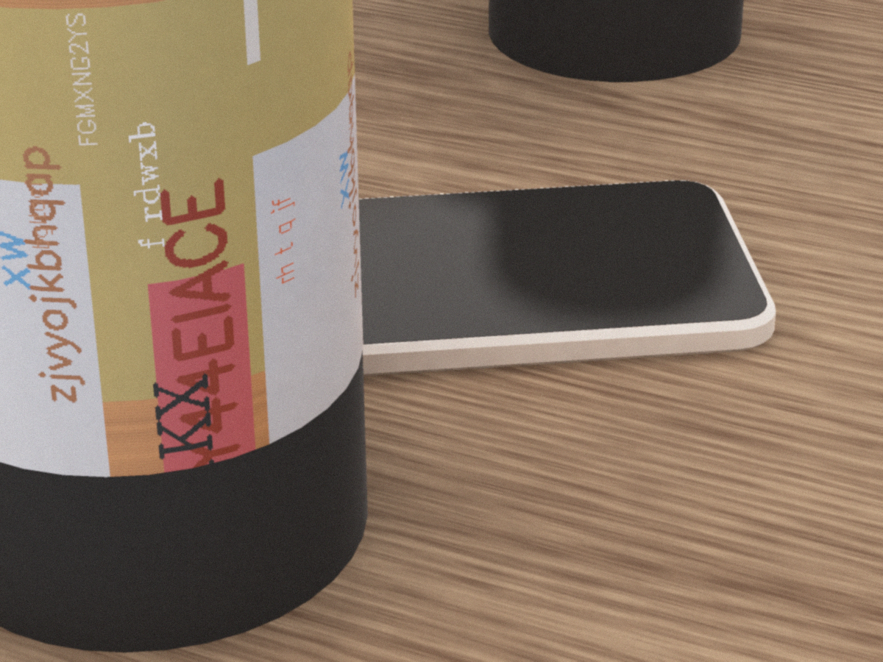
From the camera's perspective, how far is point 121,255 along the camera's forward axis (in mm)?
363

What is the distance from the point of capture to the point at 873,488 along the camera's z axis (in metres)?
0.450

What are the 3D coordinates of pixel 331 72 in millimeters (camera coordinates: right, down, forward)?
(-19, -45, 375)

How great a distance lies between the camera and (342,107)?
38.4 cm

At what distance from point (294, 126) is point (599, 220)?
178mm

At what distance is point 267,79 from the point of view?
36.0 centimetres

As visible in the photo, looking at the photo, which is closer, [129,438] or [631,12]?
[129,438]

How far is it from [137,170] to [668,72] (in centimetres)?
29.8

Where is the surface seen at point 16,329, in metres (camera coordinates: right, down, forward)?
(-0.073, 0.000, 0.372)

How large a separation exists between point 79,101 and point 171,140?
1.6 centimetres

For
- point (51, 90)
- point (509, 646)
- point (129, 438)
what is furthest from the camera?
point (509, 646)

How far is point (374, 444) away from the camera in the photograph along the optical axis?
0.465 metres

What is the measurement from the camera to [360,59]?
64.1 cm

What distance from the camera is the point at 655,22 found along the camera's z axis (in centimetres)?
61.7

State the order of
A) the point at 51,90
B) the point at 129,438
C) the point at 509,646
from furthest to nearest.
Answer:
the point at 509,646, the point at 129,438, the point at 51,90

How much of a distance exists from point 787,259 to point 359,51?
0.556 feet

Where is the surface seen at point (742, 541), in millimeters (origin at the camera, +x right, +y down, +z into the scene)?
(60, 42, 434)

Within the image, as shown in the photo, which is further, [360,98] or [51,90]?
[360,98]

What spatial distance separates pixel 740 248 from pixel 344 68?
16.9cm

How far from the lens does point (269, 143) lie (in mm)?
366

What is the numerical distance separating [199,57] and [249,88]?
0.012m

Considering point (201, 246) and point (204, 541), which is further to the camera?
point (204, 541)

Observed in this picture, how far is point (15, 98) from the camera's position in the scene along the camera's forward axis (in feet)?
1.143
